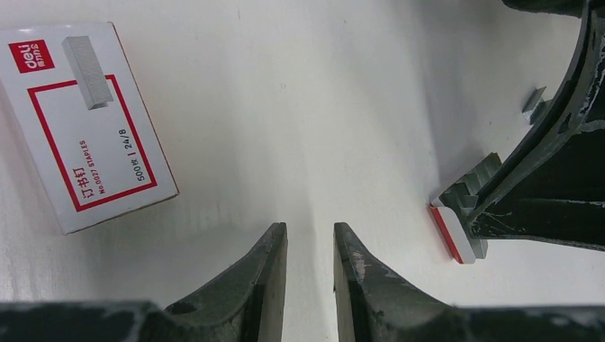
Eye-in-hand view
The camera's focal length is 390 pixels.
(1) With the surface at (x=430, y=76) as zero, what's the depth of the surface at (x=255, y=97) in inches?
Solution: -2.6 inches.
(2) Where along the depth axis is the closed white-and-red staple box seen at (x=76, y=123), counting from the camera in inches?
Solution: 5.2 inches.
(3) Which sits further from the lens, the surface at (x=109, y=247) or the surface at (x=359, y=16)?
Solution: The surface at (x=359, y=16).
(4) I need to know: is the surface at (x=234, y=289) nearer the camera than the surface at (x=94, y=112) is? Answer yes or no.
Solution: Yes.
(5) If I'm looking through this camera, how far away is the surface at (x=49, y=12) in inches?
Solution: 5.7 inches.
